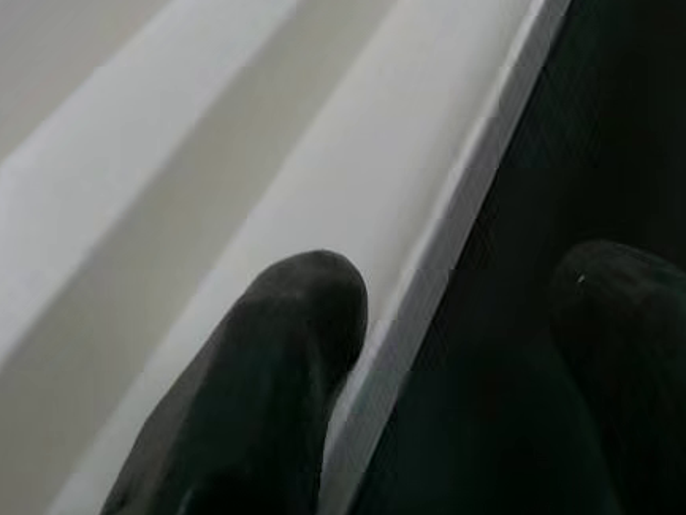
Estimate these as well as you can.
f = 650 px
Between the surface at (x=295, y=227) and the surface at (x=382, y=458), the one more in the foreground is the surface at (x=382, y=458).
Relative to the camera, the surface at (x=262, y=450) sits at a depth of 2.4 in.
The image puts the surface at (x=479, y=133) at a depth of 5.2 in.
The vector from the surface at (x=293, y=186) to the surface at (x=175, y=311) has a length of 1.5 in.
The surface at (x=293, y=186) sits 5.4 in from the camera.
